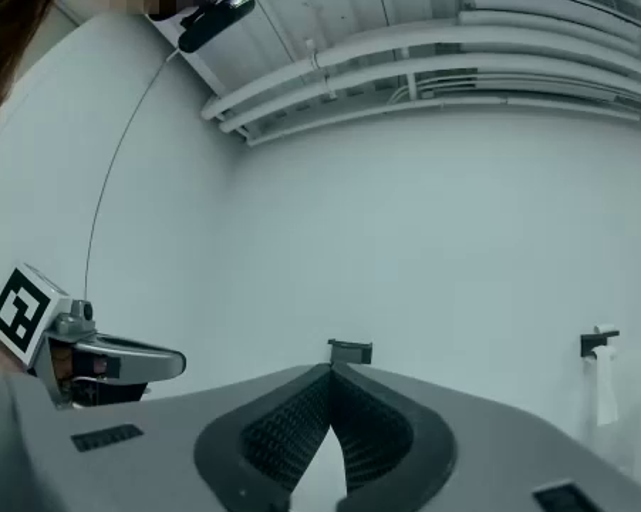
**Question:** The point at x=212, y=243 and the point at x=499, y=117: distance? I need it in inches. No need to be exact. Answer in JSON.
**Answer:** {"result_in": 85}

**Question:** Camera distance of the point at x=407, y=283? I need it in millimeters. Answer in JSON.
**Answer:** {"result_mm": 909}

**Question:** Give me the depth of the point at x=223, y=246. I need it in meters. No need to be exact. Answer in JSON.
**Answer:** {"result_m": 1.47}

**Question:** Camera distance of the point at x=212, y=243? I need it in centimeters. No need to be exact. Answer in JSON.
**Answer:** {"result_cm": 152}

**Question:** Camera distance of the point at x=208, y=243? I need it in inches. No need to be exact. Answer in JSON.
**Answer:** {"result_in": 58}

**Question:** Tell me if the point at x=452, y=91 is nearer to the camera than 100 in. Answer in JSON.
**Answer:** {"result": true}

